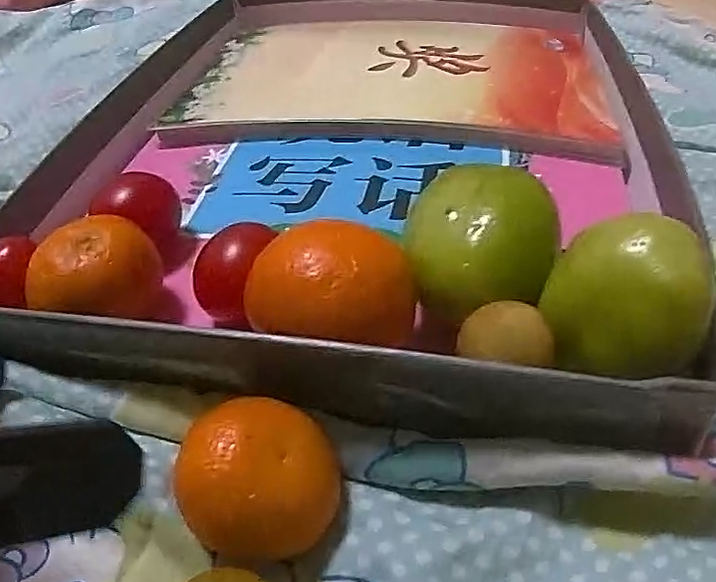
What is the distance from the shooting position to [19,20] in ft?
1.448

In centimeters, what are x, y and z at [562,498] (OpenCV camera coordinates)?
(5.1, 4.7, 13.6)

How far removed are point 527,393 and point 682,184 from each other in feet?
0.336

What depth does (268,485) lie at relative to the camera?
0.120 meters

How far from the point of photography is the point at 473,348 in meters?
0.135

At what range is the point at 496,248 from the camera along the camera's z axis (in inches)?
5.77

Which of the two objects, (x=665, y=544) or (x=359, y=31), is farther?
(x=359, y=31)

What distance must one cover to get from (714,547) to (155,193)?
194mm

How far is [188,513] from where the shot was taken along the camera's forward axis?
0.410ft

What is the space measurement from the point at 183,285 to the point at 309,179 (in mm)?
68

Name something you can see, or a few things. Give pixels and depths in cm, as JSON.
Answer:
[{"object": "shallow grey box", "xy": [323, 366], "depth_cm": 13.4}]

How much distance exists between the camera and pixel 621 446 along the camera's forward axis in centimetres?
12.9

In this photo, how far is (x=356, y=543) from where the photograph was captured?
131mm

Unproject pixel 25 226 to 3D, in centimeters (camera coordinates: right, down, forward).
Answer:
(-12.1, -3.0, 20.5)

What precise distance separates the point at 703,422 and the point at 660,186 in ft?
0.338

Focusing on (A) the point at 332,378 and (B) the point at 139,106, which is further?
(B) the point at 139,106

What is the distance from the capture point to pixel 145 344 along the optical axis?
0.143 m

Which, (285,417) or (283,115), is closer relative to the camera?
(285,417)
